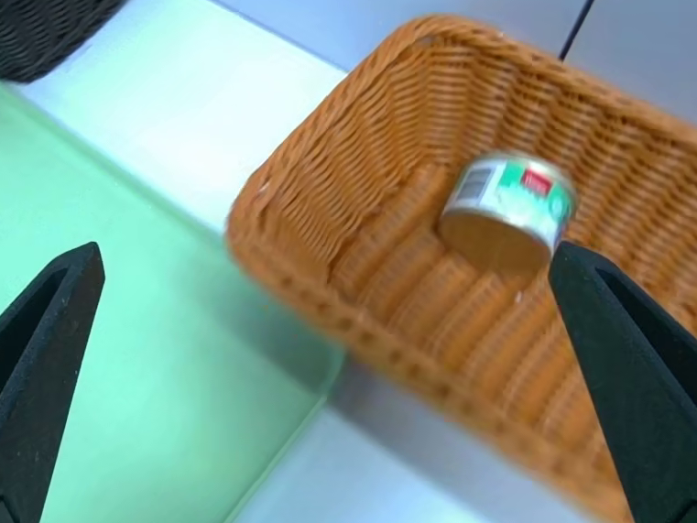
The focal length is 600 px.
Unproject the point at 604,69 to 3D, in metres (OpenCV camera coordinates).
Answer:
(0.132, -0.100, 0.333)

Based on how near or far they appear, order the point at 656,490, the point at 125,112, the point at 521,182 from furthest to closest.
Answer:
the point at 125,112
the point at 521,182
the point at 656,490

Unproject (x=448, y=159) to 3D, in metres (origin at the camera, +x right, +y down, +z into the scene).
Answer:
(0.062, -0.065, 0.396)

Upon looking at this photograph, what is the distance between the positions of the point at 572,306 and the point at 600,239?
0.28m

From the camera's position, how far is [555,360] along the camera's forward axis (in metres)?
0.35

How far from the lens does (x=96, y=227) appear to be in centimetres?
37.3

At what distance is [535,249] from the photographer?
13.08 inches

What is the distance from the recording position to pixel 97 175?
1.287ft

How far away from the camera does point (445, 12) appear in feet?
1.21

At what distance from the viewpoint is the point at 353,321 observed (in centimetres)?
26.2

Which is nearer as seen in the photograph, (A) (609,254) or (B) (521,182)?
(B) (521,182)

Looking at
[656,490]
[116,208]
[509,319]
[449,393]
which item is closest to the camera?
[656,490]

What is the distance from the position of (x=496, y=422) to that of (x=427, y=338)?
106 mm

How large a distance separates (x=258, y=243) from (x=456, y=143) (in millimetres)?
169

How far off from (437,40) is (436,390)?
20.2cm

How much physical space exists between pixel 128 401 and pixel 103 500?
0.177 ft

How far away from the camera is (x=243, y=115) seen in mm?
434

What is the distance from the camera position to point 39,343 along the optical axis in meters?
0.08

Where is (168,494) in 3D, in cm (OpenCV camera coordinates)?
(-9.5, 12.3, 30.0)

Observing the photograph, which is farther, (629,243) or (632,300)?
(629,243)

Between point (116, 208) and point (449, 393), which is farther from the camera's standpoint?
point (116, 208)

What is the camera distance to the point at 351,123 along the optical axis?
1.066 ft

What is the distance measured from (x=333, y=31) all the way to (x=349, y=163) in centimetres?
14.6
